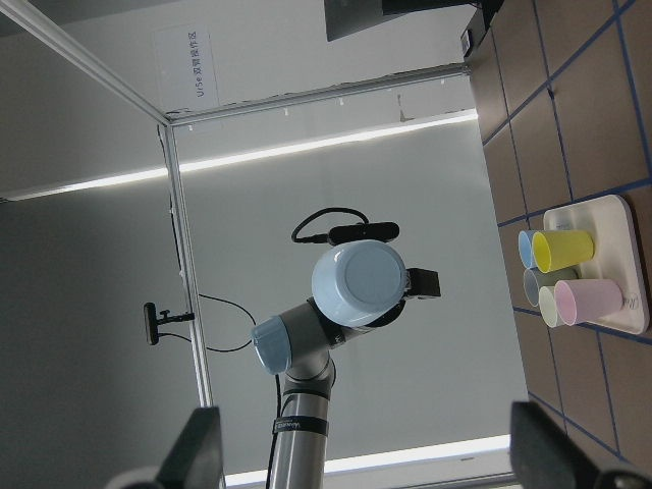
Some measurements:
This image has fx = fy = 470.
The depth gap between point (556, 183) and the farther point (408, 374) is 1.58 metres.
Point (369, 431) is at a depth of 2.53 metres.
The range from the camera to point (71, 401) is 2.64 metres.
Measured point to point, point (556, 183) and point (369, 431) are 1.95 metres apart.
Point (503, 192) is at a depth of 1.26 metres.
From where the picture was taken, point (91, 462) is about 2.61 metres away.
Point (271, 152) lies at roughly 2.66 metres from the camera.
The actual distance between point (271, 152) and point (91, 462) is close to 1.99 metres.
